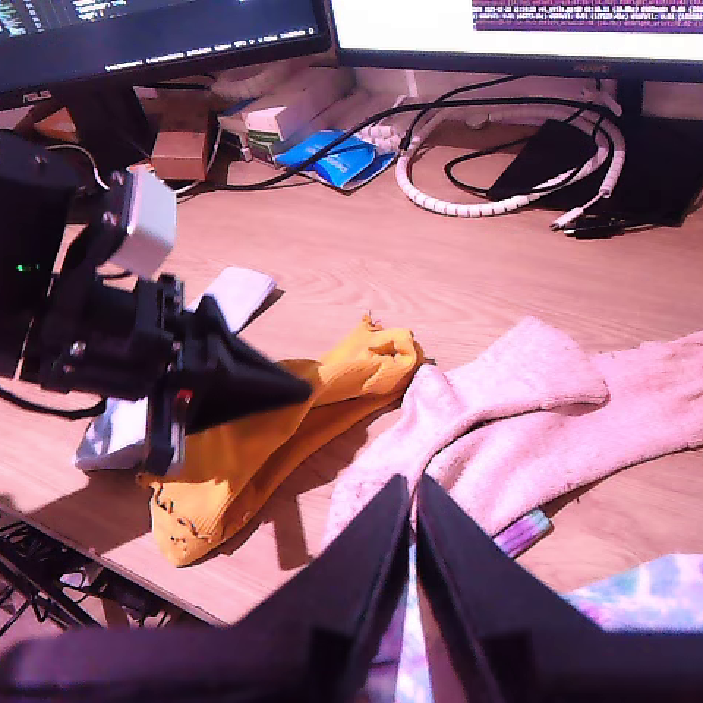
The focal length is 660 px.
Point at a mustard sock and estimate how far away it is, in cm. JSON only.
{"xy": [239, 460], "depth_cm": 41.2}
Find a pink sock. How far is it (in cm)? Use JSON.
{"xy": [535, 369], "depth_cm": 43.1}
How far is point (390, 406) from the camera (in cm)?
47.4
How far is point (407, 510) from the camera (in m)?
0.113
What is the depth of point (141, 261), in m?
0.316
